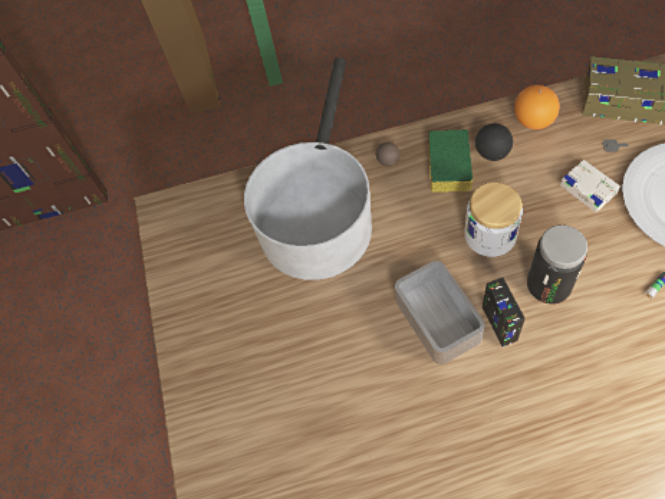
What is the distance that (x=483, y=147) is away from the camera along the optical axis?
1182 millimetres

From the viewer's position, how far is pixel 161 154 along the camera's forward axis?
243.8 cm

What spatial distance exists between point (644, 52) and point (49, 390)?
2292 mm

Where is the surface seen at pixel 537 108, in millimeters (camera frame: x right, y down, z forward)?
(364, -249, 1187)

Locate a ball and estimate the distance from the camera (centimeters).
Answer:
[494, 141], 116.9 centimeters

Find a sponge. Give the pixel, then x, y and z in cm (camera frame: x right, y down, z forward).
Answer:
[450, 161], at (20.7, -15.3, 118.6)

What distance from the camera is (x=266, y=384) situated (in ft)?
3.502

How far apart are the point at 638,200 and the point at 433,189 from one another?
34.9 cm

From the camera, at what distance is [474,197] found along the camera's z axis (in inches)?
42.10

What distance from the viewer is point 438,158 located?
1.192m

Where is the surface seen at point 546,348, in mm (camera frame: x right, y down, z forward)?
(331, 152, 1043)

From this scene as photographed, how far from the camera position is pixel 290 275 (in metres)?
1.151

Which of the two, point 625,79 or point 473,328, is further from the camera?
point 625,79

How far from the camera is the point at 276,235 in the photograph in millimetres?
1191

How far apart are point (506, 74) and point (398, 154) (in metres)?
1.420

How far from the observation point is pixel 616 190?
1146mm

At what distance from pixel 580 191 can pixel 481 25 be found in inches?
64.48

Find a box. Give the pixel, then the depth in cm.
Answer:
[503,312], 98.5 cm
